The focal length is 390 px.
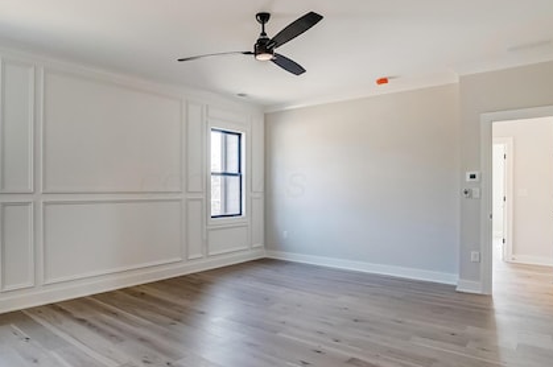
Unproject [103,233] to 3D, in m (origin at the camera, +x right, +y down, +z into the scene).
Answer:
(-2.15, 0.61, 4.54)

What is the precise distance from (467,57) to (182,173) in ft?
12.6

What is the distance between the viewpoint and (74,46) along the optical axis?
12.4 feet

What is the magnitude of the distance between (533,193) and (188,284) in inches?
232

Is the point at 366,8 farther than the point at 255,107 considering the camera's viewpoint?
No

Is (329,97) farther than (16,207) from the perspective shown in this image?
Yes

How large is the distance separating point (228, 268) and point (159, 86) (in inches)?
116

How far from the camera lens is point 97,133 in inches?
176

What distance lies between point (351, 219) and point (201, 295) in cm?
275

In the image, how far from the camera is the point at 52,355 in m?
2.68

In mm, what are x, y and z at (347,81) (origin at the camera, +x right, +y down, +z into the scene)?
(953, -1425, 5590)

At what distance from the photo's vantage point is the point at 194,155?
5788 mm

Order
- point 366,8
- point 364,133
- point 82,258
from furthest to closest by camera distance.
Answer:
point 364,133
point 82,258
point 366,8

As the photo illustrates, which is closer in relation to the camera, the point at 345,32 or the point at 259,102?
the point at 345,32

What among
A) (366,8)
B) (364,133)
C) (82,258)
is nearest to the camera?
(366,8)

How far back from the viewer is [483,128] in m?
5.04

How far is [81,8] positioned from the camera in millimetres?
3010

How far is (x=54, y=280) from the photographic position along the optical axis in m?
4.00

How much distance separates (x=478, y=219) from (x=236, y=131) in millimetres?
3700

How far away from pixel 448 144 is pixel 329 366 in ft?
12.2

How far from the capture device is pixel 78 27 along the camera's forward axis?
3.34 meters

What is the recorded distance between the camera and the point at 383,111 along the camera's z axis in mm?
5941

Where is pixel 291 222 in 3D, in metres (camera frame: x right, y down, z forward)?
(0.21, 0.68, 6.83)
